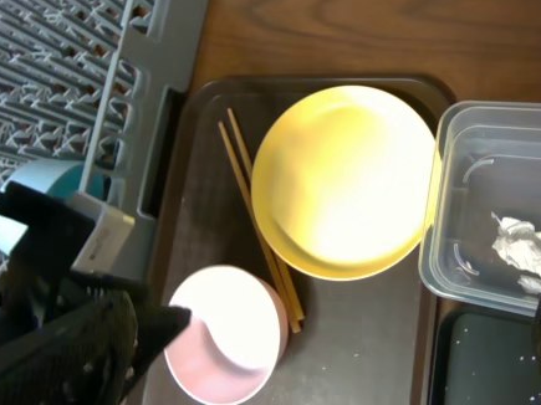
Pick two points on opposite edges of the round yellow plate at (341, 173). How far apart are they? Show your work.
Actual size ≈ 18.8 cm
Edge pixels: (324, 277), (356, 86)
Size in the image = √((356 − 324)² + (277 − 86)²) = 194 px
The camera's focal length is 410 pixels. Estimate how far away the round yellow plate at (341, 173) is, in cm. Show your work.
Distance from the camera = focal length × actual size / size in the image = 410 × 18.8 / 194 = 39.7 cm
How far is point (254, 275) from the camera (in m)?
0.38
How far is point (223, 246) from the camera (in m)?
0.42
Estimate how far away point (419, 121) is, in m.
0.38
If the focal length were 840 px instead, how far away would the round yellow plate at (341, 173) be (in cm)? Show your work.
Distance from the camera = focal length × actual size / size in the image = 840 × 18.8 / 194 = 81.4 cm
